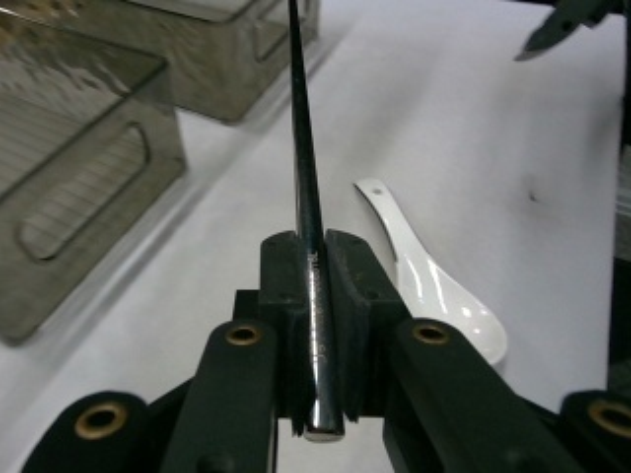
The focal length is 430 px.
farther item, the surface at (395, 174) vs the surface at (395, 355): the surface at (395, 174)
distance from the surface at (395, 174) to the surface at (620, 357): 17.1 cm
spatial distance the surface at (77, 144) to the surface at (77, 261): 6.4 cm
